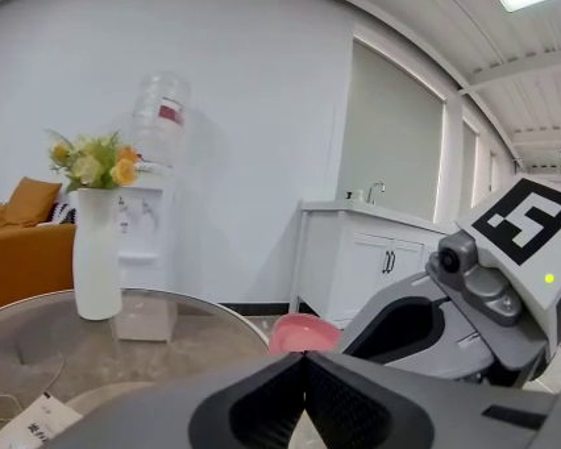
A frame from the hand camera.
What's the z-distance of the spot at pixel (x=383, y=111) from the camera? 162.0 centimeters, roughly.
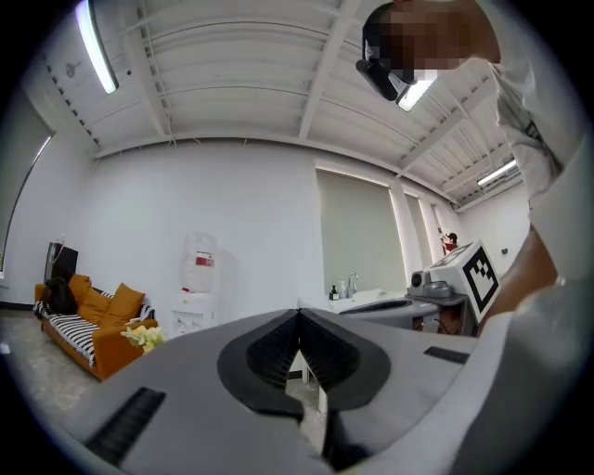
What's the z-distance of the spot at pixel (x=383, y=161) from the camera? 199.6 centimeters, roughly.
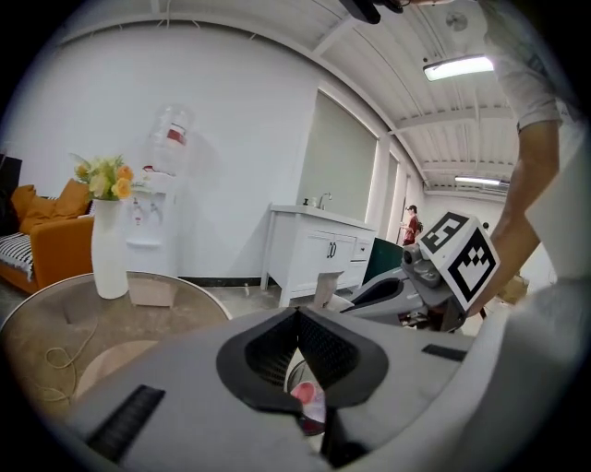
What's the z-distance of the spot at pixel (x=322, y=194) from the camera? 163.8 centimeters, roughly.
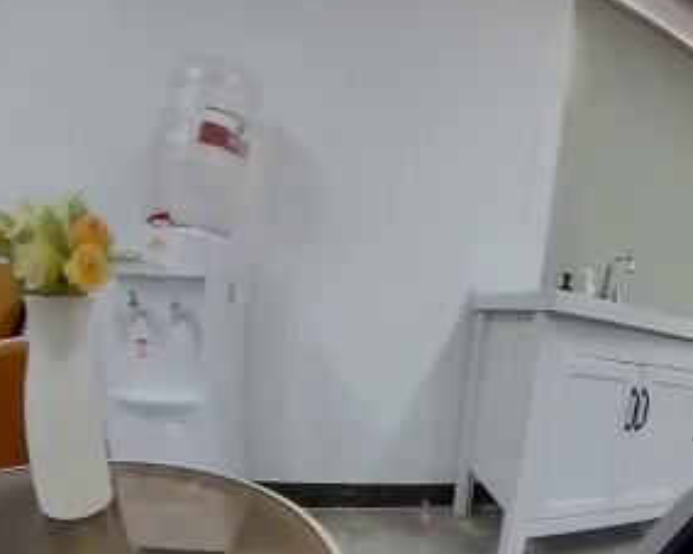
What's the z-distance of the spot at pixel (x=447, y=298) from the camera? 126.4 centimeters, roughly.
